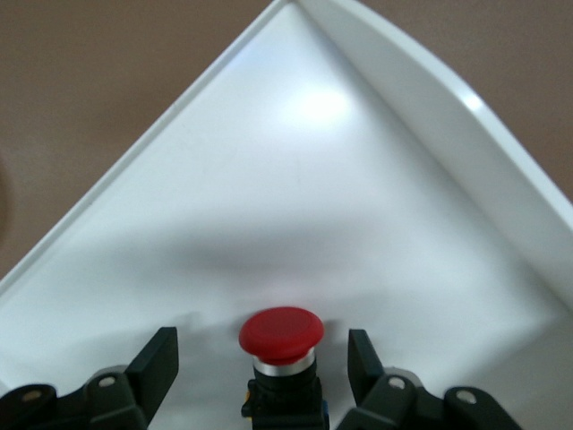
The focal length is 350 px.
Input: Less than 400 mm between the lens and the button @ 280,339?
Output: yes
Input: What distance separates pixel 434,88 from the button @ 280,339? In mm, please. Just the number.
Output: 182
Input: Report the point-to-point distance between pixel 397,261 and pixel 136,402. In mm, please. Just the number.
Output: 146
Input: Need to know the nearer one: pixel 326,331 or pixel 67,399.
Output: pixel 67,399
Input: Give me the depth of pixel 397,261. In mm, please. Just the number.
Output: 200
